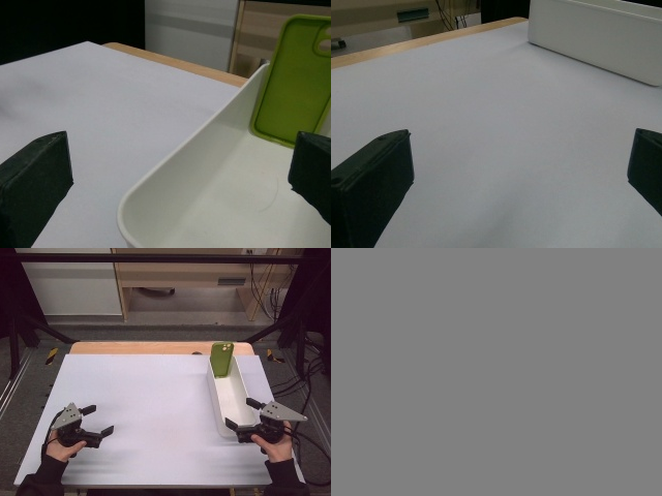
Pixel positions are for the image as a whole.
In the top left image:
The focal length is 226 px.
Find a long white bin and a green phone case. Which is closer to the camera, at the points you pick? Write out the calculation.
Long white bin: pixel (188, 155), depth ≈ 17.4 cm
Green phone case: pixel (305, 82), depth ≈ 26.3 cm
Depths: 17.4 < 26.3
Closer: long white bin
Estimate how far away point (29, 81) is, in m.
0.478
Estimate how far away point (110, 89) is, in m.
0.440
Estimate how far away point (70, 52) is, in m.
0.635
